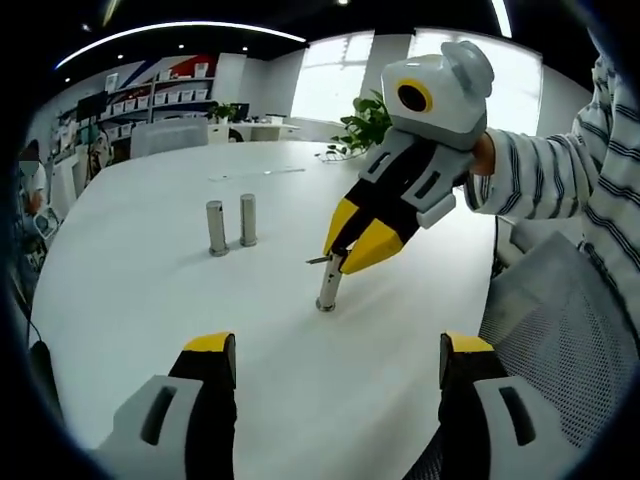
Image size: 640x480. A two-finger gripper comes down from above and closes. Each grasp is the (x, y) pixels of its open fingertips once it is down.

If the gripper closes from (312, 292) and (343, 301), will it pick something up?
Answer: Yes

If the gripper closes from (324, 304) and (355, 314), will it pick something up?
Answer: No

